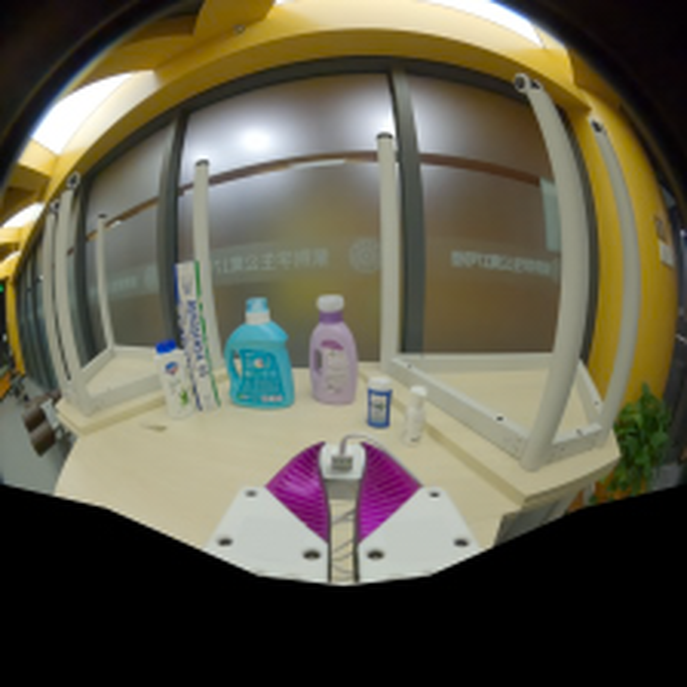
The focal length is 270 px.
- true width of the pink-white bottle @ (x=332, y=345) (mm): 107
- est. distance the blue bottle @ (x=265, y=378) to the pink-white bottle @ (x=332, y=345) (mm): 189
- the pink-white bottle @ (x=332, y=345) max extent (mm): 270
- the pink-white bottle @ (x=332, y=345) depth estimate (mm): 639
